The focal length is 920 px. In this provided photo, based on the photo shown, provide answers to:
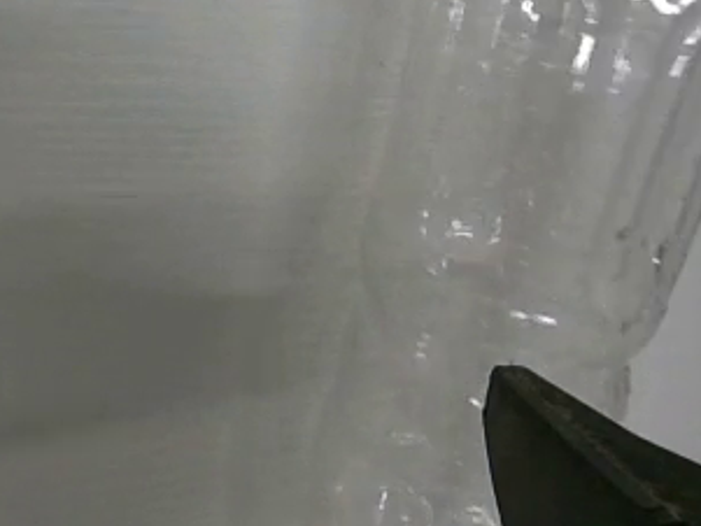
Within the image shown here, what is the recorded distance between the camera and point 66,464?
20.6 cm

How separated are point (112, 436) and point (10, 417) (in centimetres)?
2.4

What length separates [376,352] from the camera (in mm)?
228

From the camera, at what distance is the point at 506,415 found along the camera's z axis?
13.9cm

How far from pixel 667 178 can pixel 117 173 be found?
0.438ft

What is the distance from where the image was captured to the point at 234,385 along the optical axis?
0.216m

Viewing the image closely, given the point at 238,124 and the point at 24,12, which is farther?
the point at 238,124

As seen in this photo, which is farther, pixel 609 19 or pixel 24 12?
pixel 609 19

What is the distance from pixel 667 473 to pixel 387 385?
13.5 centimetres

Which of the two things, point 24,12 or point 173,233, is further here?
point 173,233

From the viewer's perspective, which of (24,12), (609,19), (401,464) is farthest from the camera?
(401,464)

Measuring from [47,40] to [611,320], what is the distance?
15.3 centimetres

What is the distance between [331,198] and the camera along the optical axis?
8.15 inches

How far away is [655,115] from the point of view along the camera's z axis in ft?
0.729

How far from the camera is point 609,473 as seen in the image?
99 mm

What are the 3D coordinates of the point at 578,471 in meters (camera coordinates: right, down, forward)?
(0.026, 0.024, 0.107)

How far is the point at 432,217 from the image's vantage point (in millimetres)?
215

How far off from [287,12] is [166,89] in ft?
0.096

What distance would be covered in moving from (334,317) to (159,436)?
5.0cm

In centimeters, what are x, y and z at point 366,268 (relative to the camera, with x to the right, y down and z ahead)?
(0.3, 0.1, 21.8)

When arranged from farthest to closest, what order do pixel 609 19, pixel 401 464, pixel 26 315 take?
pixel 401 464, pixel 609 19, pixel 26 315

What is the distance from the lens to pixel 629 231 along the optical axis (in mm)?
232

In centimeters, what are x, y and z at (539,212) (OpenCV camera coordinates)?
(4.4, -1.2, 22.0)
